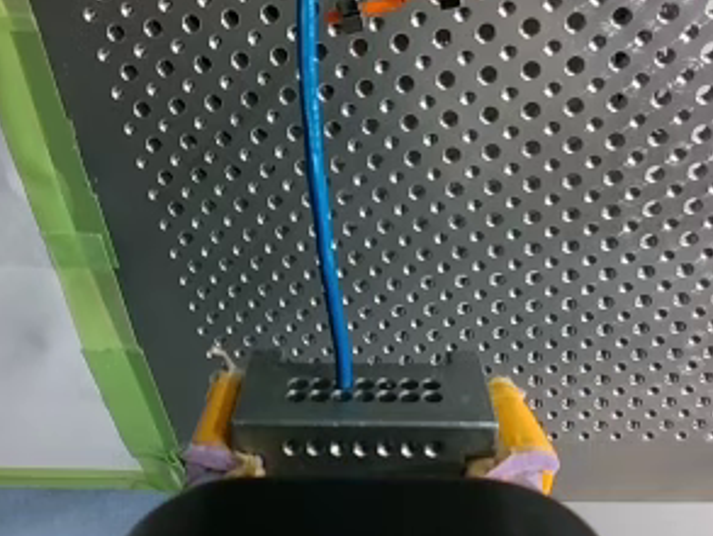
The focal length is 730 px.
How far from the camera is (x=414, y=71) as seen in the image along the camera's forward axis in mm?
359

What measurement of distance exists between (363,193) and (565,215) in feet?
0.360

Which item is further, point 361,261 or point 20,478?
point 20,478

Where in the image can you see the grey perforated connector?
[361, 405]

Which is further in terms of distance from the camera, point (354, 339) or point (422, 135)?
point (354, 339)

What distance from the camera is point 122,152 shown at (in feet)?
1.336

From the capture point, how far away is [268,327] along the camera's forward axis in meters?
0.465

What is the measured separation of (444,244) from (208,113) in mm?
147

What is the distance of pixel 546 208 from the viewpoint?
1.287ft

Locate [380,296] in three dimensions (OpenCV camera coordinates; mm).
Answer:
(15, 17, 444)

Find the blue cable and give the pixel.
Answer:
(317, 186)

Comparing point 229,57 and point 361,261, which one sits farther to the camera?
point 361,261

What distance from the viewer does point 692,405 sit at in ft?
1.496

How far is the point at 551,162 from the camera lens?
38.1 centimetres

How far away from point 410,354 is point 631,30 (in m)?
0.224

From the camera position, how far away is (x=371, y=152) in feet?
1.268

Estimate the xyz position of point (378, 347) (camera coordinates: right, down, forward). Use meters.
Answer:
(0.014, 0.050, 0.462)

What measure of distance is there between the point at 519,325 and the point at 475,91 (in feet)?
0.487

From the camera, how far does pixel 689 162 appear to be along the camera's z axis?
0.368 metres
